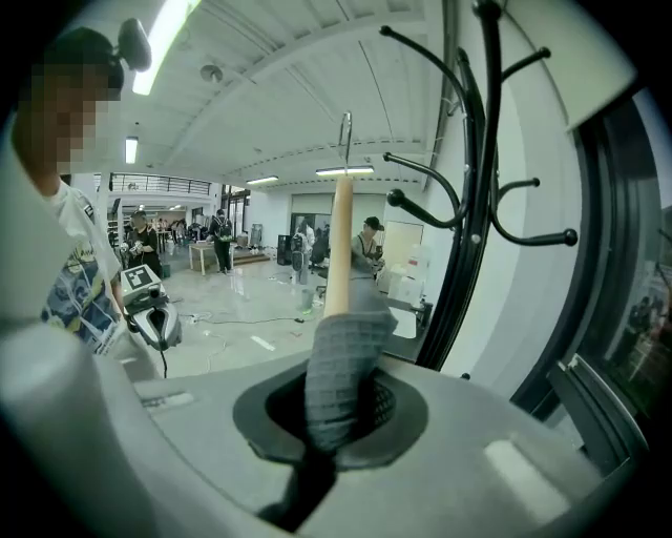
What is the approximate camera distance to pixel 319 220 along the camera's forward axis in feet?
15.263

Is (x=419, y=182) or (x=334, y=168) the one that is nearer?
(x=334, y=168)

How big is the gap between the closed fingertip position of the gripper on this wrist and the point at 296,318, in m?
2.329

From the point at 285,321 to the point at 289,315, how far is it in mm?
158

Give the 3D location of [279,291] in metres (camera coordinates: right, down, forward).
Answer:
(-1.166, 0.474, 3.113)

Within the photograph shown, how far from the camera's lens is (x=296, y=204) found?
186.69 inches

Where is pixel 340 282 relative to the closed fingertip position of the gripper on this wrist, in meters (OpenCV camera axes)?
(0.009, -0.045, -0.015)

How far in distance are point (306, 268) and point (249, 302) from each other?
5.826ft

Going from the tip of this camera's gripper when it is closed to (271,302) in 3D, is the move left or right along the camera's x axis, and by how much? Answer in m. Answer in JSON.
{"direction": "left", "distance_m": 1.143}

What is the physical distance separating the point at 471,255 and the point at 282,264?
527.8 centimetres

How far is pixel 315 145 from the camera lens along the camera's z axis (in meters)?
2.498

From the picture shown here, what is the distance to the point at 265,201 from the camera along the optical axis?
497.4cm

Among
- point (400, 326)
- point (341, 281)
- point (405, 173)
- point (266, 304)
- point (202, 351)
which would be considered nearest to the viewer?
point (341, 281)

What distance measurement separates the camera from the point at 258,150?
263.6 centimetres

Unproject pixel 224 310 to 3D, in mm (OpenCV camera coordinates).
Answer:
(-1731, 647, 2096)

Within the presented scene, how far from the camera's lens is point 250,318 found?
205.3cm

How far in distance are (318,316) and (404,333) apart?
5.490 feet

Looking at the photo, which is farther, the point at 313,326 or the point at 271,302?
the point at 271,302

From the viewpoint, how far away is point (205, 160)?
2.689 meters

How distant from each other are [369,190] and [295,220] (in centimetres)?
241.4

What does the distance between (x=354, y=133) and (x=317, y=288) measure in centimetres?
292.1

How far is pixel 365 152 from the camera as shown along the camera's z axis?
91.26 inches

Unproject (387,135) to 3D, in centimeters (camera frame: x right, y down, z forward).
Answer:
(77.4, -202.5, 192.8)

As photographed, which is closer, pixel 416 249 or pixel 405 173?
pixel 416 249

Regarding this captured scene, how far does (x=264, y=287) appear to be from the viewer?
3.193m

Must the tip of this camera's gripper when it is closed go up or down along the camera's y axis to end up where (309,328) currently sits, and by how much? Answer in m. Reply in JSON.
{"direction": "down", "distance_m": 0.770}

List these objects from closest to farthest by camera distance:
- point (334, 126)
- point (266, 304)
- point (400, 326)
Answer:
point (400, 326)
point (334, 126)
point (266, 304)
